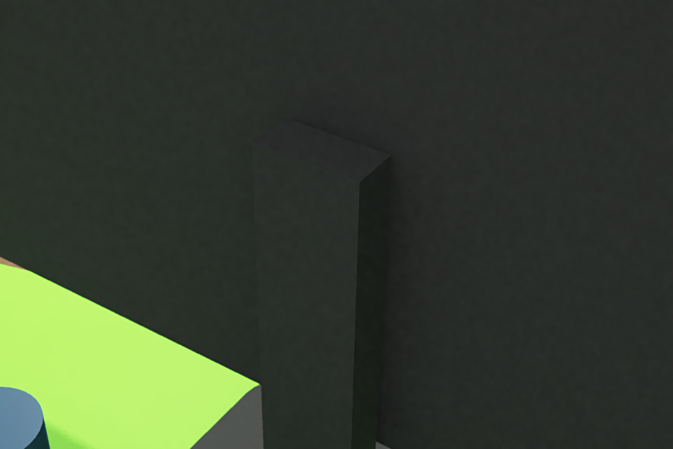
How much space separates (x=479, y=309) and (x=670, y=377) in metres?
0.086

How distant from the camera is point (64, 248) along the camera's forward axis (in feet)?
2.122

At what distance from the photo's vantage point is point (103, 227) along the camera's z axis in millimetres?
614

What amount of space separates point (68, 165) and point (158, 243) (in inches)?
2.68

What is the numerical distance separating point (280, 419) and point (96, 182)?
0.163 metres

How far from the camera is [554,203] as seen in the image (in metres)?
0.432

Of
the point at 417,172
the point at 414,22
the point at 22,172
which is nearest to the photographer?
the point at 414,22

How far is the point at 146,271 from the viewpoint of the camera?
24.08 inches

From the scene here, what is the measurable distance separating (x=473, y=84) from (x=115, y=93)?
0.207 meters

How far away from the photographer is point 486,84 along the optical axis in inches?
16.60

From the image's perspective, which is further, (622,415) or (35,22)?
(35,22)

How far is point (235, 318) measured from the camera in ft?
1.927

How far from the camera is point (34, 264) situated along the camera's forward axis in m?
0.675

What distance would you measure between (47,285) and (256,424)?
225 millimetres

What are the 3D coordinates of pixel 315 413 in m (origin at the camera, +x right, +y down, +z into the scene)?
(-0.010, 0.094, 0.544)

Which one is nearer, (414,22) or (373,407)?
(414,22)

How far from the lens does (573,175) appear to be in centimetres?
42.0

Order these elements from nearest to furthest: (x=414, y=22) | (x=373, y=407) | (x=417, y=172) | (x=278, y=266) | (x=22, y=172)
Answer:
(x=414, y=22) → (x=417, y=172) → (x=278, y=266) → (x=373, y=407) → (x=22, y=172)

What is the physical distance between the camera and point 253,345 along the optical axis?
59.0 centimetres

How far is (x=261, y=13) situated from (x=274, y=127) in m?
0.050

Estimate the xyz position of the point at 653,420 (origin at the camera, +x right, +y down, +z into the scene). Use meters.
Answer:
(0.133, 0.083, 0.459)

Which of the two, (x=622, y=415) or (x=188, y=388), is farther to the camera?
(x=188, y=388)

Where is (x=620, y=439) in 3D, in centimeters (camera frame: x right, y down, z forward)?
(12.4, 9.4, 47.5)
